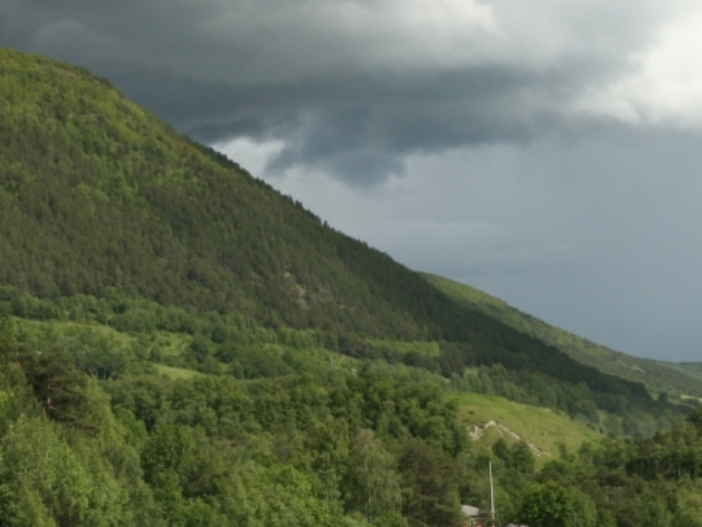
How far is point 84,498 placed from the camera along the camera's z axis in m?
79.0

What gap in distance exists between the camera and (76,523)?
77968 millimetres

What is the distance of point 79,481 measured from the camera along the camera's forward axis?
265 ft

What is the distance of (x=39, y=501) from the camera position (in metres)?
73.1
